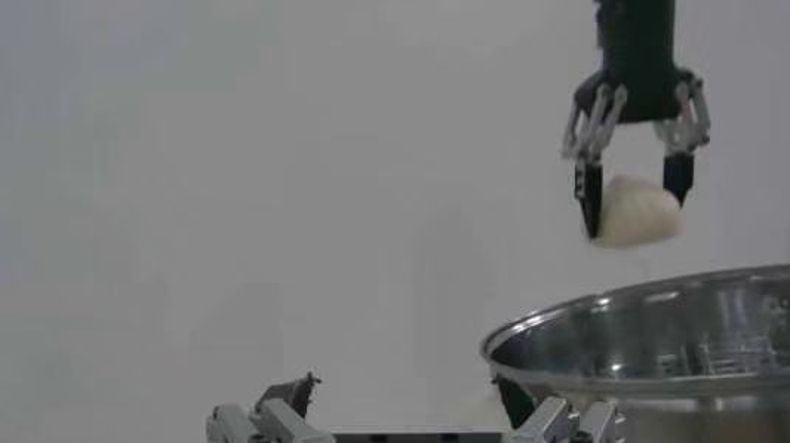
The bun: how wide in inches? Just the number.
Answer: 2.5
